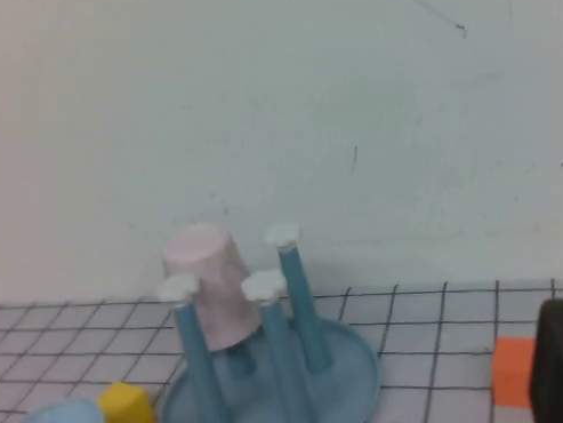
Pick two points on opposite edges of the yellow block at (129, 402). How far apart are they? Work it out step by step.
Real span: about 4.2 cm
Endpoints: (97, 402), (150, 402)
Span in pixels = 150 - 97 = 53 px
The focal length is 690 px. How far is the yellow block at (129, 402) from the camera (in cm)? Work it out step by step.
Depth = focal length * real span / span in pixels = 690 * 4.2 / 53 = 54.7 cm
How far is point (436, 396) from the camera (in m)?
0.571
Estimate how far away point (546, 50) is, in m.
0.565
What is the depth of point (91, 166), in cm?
71.5
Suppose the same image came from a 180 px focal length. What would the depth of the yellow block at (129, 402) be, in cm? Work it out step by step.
Depth = focal length * real span / span in pixels = 180 * 4.2 / 53 = 14.3 cm
